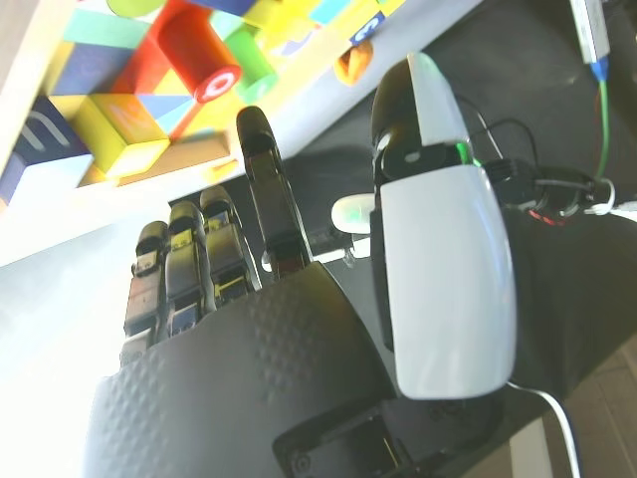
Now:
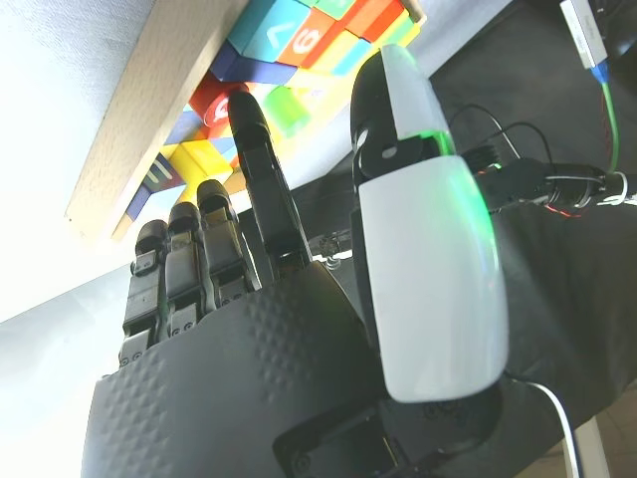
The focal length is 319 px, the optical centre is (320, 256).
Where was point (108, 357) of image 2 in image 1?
[27, 357]
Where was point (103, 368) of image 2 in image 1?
[19, 371]
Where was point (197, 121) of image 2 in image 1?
[117, 65]
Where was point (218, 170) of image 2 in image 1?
[148, 139]
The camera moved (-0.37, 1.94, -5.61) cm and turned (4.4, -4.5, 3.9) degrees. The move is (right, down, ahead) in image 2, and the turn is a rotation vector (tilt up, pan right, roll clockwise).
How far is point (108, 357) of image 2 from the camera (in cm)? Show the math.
Same point in image 1: (27, 357)
Lens distortion: too large to triangulate
Depth: about 34.1 cm
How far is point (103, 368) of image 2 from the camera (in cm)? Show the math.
Same point in image 1: (19, 371)
Lens distortion: too large to triangulate
Depth: about 33.5 cm
